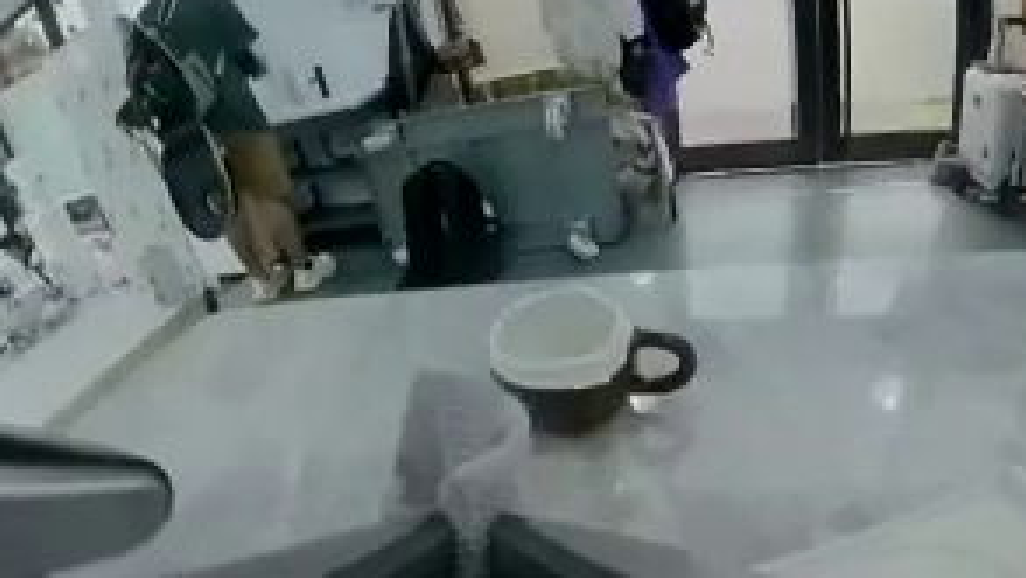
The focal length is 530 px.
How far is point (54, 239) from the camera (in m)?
3.70
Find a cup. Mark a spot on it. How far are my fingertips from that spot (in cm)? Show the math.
Where the fingertips would meet: pixel (441, 506), depth: about 10.7 cm
Cup: pixel (558, 376), depth: about 30.4 cm
Forward = object depth - fingertip depth = 30.4 - 10.7 = 19.7 cm
Right of the fingertips: about 5.7 cm
Down from the fingertips: about 1.7 cm
Distance = sqrt(forward^2 + right^2 + down^2) = sqrt(19.7^2 + 5.7^2 + 1.7^2) = 20.6 cm
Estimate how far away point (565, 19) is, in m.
2.11
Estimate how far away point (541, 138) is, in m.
2.00
